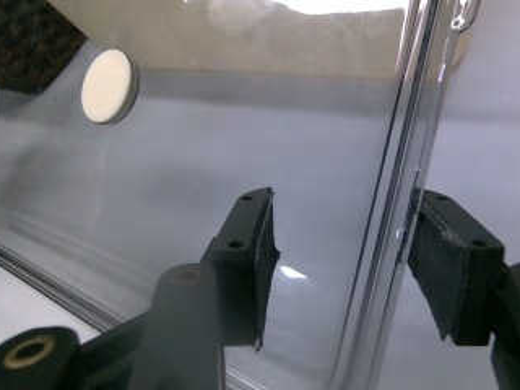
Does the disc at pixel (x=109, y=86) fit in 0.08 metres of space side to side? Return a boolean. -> True
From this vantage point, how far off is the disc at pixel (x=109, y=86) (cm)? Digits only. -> 26
